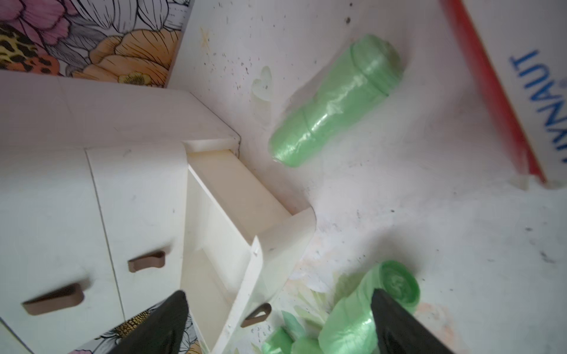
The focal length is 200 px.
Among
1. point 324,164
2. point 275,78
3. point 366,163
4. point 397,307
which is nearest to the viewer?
point 397,307

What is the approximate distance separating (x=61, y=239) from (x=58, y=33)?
0.31 m

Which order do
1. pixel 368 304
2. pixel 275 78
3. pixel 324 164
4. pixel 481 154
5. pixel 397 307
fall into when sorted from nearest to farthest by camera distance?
1. pixel 397 307
2. pixel 481 154
3. pixel 368 304
4. pixel 324 164
5. pixel 275 78

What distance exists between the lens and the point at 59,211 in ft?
0.51

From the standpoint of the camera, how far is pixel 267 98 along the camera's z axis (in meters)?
0.22

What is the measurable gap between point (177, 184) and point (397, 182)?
21.2 cm

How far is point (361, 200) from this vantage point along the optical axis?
0.17 metres

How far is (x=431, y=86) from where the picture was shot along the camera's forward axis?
0.12 meters

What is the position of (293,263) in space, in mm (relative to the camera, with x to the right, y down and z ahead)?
(18, 85, 228)

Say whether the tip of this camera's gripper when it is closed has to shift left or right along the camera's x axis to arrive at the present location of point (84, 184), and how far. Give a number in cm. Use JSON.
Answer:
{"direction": "left", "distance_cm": 15.6}

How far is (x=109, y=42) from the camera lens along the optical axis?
12.62 inches

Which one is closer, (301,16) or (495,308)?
(495,308)

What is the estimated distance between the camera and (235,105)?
261mm

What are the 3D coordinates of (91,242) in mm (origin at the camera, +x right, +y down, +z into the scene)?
(-174, 50, 185)

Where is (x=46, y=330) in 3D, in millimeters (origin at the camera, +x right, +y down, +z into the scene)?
(-241, 141, 205)

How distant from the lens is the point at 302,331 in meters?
0.26

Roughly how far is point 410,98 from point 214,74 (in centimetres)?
25.0

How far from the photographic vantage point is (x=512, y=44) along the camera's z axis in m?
0.07

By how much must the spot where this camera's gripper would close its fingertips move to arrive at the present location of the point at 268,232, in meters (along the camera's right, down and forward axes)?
(-0.008, -0.014, 0.068)

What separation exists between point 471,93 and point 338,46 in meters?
0.09

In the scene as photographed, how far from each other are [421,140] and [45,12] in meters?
0.46

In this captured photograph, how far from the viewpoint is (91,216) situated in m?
0.17

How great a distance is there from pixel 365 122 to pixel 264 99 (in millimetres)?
117

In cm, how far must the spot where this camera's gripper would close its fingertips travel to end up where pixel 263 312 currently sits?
19.4

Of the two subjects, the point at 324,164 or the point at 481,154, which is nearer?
the point at 481,154

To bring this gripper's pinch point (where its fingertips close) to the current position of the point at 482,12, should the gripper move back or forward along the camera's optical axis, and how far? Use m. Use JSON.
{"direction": "back", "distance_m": 0.019}

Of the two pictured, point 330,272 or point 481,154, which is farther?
point 330,272
